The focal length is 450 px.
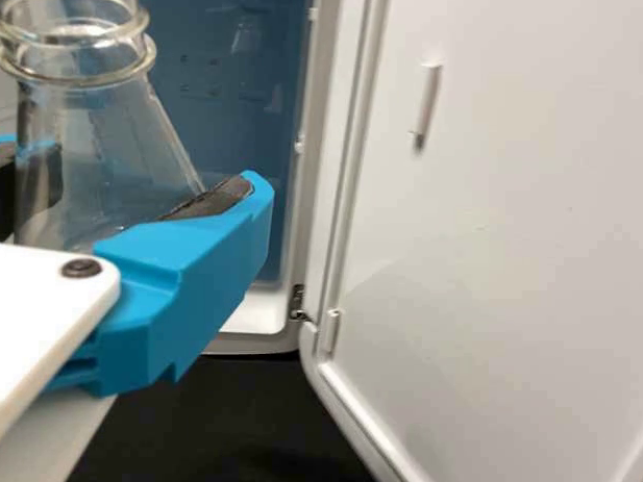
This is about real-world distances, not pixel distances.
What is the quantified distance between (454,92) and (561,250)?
87 mm

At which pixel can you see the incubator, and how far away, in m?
(239, 83), 0.494 m

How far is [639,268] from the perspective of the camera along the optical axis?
15.5cm

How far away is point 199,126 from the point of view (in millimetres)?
507

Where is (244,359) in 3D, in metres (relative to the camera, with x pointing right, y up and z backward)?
(-0.067, -0.103, -0.395)

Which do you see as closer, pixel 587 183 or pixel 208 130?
pixel 587 183

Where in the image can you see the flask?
(82,126)

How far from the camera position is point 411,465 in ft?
0.899

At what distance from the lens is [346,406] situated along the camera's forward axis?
324mm

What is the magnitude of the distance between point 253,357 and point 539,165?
0.293 metres

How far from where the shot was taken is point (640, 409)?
0.159 meters

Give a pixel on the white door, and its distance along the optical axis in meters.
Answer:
[510, 251], 0.198 meters

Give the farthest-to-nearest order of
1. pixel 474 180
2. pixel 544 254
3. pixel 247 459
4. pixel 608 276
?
pixel 247 459 → pixel 474 180 → pixel 544 254 → pixel 608 276

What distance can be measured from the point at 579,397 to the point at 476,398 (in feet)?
0.179

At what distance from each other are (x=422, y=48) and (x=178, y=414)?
11.54 inches

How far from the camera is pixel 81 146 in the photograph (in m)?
0.100

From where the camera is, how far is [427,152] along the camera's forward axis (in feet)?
0.769

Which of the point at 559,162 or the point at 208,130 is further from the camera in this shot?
the point at 208,130

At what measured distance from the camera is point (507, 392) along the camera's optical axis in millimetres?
208

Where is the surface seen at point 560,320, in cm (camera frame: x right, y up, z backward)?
(9.4, -3.1, -18.2)
